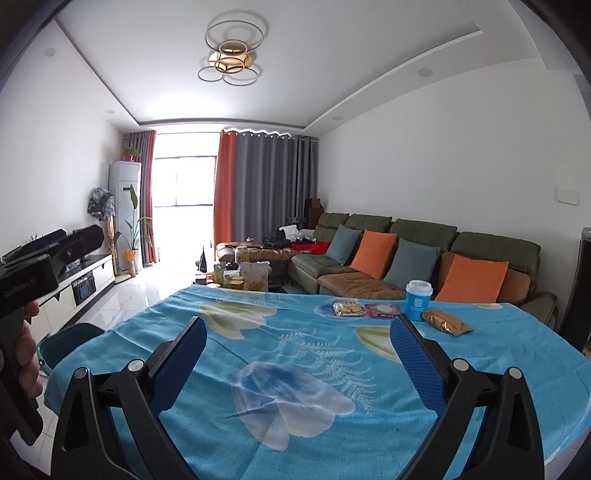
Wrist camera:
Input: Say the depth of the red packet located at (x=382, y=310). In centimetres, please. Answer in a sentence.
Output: Measured from the camera, the red packet located at (x=382, y=310) is 45.6 centimetres away.
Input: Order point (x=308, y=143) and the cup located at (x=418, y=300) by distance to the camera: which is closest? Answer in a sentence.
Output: Between point (x=308, y=143) and the cup located at (x=418, y=300), the one that comes first in depth is the cup located at (x=418, y=300).
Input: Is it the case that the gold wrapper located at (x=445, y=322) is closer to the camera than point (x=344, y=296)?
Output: yes
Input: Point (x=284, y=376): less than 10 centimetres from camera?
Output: no
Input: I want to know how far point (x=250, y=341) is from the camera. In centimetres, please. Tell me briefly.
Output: Point (x=250, y=341) appears at a camera distance of 34.0 centimetres.
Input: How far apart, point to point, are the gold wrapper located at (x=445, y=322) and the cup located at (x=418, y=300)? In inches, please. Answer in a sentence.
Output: The estimated distance from the cup located at (x=418, y=300) to the gold wrapper located at (x=445, y=322) is 3.0 inches.
